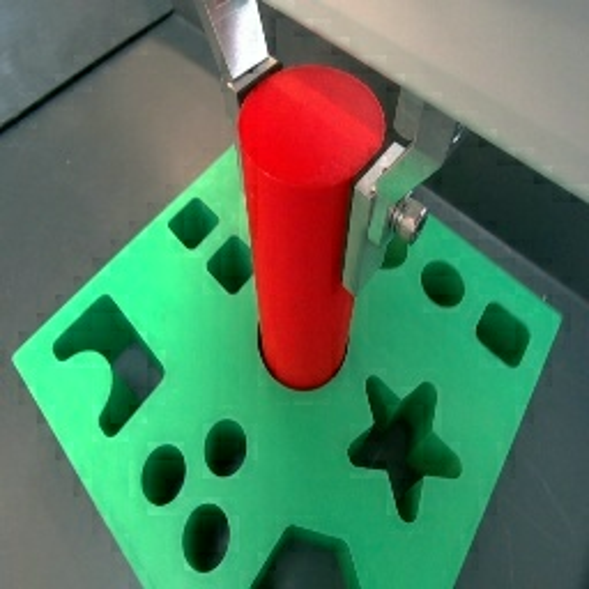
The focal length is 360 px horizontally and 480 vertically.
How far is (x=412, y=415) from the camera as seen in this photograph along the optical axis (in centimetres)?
22.5

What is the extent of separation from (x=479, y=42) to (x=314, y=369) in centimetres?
13.0

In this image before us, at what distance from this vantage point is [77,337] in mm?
220

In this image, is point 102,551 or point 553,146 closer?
point 553,146

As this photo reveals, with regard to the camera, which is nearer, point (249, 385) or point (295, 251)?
point (295, 251)

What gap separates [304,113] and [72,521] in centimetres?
22.2

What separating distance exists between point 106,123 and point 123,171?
6.0 cm

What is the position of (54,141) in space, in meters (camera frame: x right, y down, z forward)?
(-0.231, -0.113, 0.351)

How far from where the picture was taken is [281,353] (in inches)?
6.74

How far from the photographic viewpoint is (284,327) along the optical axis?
0.16 metres

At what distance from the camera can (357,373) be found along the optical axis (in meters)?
0.20

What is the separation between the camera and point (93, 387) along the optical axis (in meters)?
0.20

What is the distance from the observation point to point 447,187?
0.32 metres

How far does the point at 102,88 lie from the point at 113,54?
49mm

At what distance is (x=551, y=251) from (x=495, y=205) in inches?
1.97

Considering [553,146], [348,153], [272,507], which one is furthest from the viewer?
[272,507]

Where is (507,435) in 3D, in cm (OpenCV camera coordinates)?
(11.5, 5.6, 18.7)

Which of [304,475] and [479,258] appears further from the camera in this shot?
[479,258]

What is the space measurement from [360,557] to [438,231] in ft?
0.53

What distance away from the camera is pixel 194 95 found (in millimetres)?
381

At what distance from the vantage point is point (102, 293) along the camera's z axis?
0.22m

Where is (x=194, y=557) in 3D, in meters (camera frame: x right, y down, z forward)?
(-0.048, 0.101, 0.182)

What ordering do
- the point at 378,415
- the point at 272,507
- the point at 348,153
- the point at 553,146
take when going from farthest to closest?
the point at 378,415, the point at 272,507, the point at 348,153, the point at 553,146
